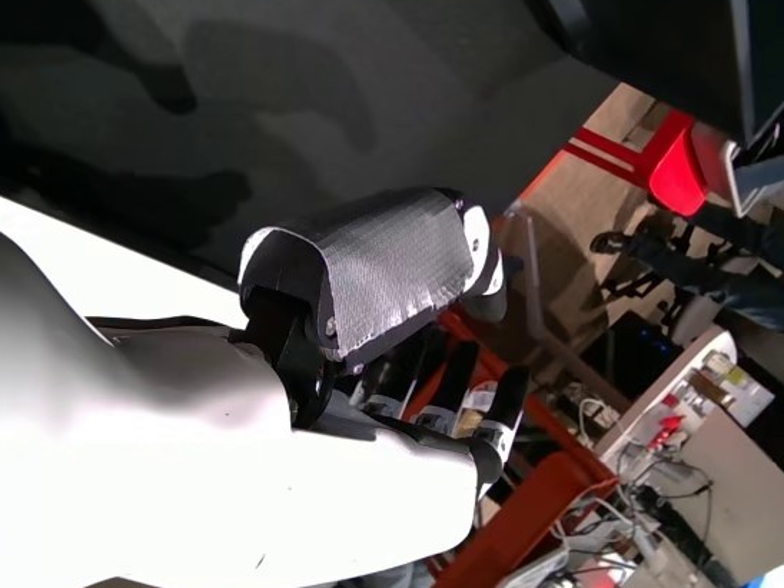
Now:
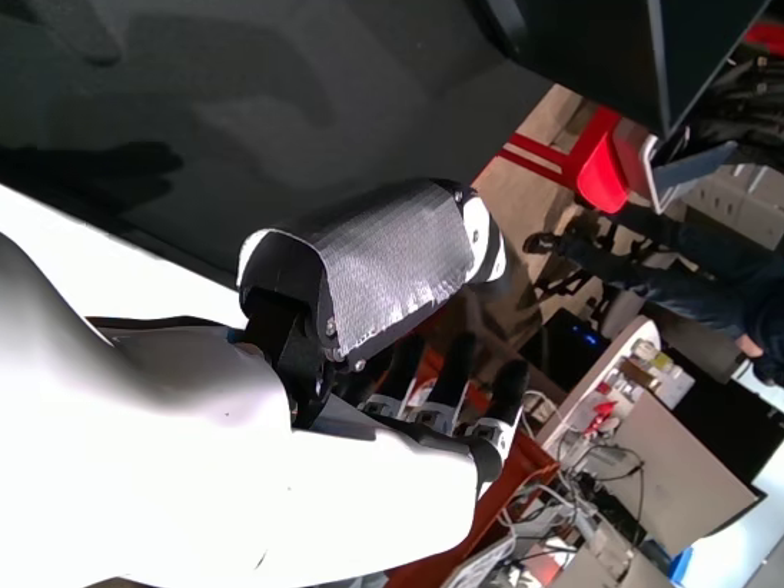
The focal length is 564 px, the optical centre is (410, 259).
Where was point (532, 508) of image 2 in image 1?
[588, 522]
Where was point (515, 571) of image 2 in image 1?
[567, 584]
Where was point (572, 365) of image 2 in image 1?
[639, 372]
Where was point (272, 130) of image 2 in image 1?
[300, 135]
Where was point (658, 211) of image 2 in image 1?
[740, 213]
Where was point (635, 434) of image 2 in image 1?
[704, 451]
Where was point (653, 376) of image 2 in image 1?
[726, 392]
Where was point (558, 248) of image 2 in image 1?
[628, 248]
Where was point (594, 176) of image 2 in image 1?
[668, 176]
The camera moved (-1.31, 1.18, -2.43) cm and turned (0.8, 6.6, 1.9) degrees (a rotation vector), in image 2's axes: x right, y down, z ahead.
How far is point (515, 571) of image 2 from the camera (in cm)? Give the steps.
Same point in image 1: (567, 584)
Lens distortion: small
Corrected for the turn = (567, 584) rotated by (-0.8, -6.6, -1.9) degrees = (510, 582)
Parallax in y = 582 - 571 = 11 px
Pixels from centre = 582 - 259 = 323 px
Depth = (focal length · move down - pixels from centre · move ahead) / parallax = (564 · 1.18 - 323 · (-2.43)) / 11 = (665.52 - (-784.89)) / 11 = 1450.41 / 11 = 131.9 cm
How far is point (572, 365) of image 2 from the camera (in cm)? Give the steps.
Same point in image 1: (639, 372)
Lens distortion: small
Corrected for the turn = (639, 372) rotated by (-0.8, -6.6, -1.9) degrees = (570, 369)
Parallax in y = 369 - 365 = 4 px, too small to triangulate
Depth ≈ 305.9 cm
